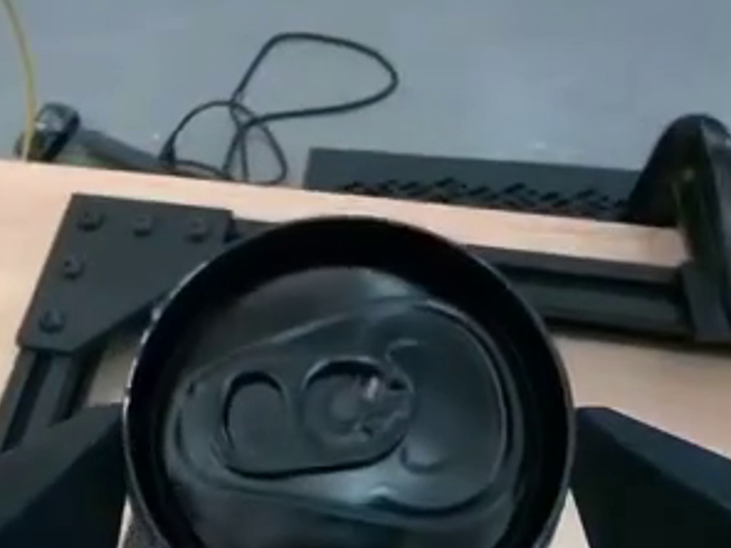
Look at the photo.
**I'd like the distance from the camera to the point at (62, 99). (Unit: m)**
1.53 m

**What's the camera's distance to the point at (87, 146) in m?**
1.44 m

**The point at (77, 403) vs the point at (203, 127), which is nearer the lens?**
The point at (77, 403)

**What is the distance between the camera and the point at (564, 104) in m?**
1.43 m

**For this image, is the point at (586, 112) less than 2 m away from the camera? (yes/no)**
Yes

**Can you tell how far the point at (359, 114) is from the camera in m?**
1.45 m

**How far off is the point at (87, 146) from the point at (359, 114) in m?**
0.50 m

